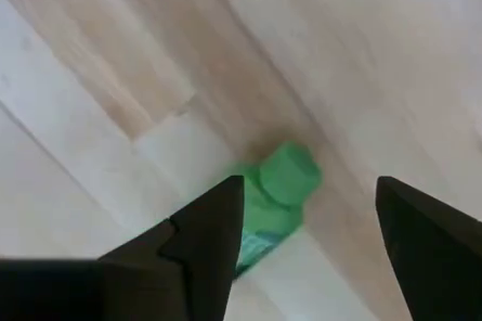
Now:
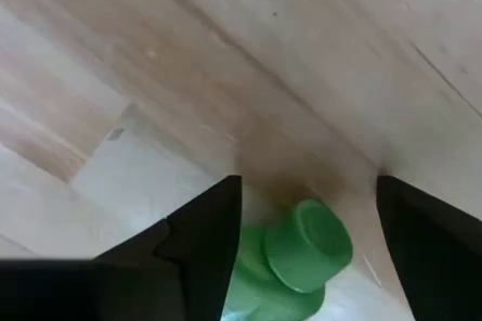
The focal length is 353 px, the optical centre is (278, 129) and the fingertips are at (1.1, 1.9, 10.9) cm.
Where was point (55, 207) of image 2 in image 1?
[118, 157]
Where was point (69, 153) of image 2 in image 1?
[143, 118]
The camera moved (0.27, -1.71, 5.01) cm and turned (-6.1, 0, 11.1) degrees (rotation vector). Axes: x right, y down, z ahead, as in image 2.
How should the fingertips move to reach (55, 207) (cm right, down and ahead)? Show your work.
Match in image 1: (118, 157)
Lens distortion: small
Corrected for the turn = (118, 157) rotated by (6.1, 0, -11.1) degrees = (124, 150)
Shift in x = 124 - 55 = 69 px
Pixels from centre = 124 - 278 = -154 px
Depth = (focal length * move right - pixels from centre * move ahead) / shift = (353 * 0.27 - (-154) * 5.01) / 69 = (95.31 - (-771.54)) / 69 = 866.85 / 69 = 12.6 cm
Right of the camera = (x - centre x) * depth / focal length = (55 - 278) * 12.6 / 353 = -8.0 cm
Down from the camera = (y - centre y) * depth / focal length = (207 - 129) * 12.6 / 353 = 2.8 cm
Offset = (right, down, depth) - fingertips = (-8.0, 2.8, 12.6) - (1.1, 1.9, 10.9) = (-9.1, 0.9, 1.7) cm
Between the fingers? no
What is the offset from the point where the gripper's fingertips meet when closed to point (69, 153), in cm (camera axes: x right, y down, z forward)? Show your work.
Match in image 1: (143, 118)
Lens distortion: small
Corrected for the turn = (143, 118) rotated by (6.1, 0, -11.1) degrees = (139, 107)
Shift in x = 139 - 69 = 70 px
Pixels from centre = 139 - 278 = -139 px
Depth = (focal length * move right - pixels from centre * move ahead) / shift = (353 * 0.27 - (-139) * 5.01) / 70 = (95.31 - (-696.39)) / 70 = 791.7 / 70 = 11.3 cm
Right of the camera = (x - centre x) * depth / focal length = (69 - 278) * 11.3 / 353 = -6.7 cm
Down from the camera = (y - centre y) * depth / focal length = (153 - 129) * 11.3 / 353 = 0.8 cm
Offset = (right, down, depth) - fingertips = (-6.7, 0.8, 11.3) - (1.1, 1.9, 10.9) = (-7.8, -1.1, 0.4) cm
Between the fingers? no
